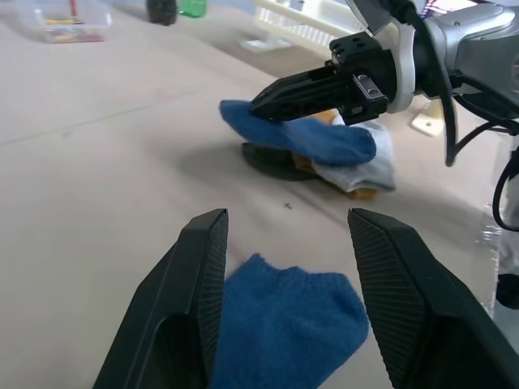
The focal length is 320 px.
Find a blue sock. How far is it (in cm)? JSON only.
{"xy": [327, 143], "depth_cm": 30.7}
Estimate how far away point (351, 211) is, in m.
0.105
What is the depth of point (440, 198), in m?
0.340
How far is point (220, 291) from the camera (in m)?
0.084
